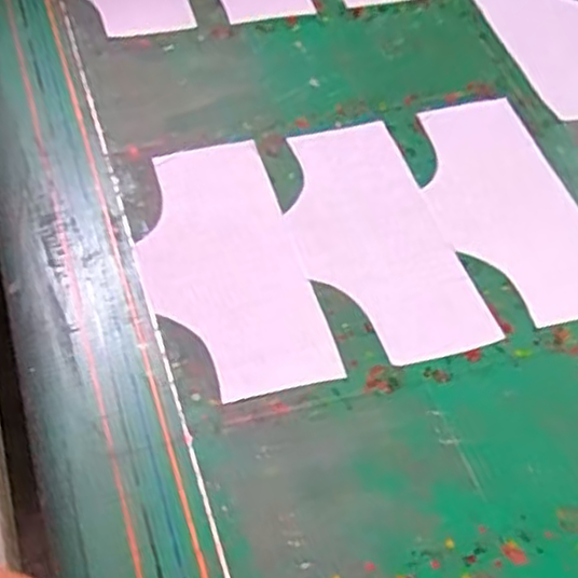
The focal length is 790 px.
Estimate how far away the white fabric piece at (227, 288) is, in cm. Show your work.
Edges: (175, 152), (273, 394)
Actual size ≈ 24.7 cm
Size in pixels = √((273 − 175)² + (394 − 152)²) = 261 px
Depth = focal length × actual size / size in pixels = 790 × 24.7 / 261 = 74.8 cm
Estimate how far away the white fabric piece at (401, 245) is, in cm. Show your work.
Edges: (309, 134), (438, 358)
Actual size ≈ 25.4 cm
Size in pixels = √((438 − 309)² + (358 − 134)²) = 258 px
Depth = focal length × actual size / size in pixels = 790 × 25.4 / 258 = 77.8 cm
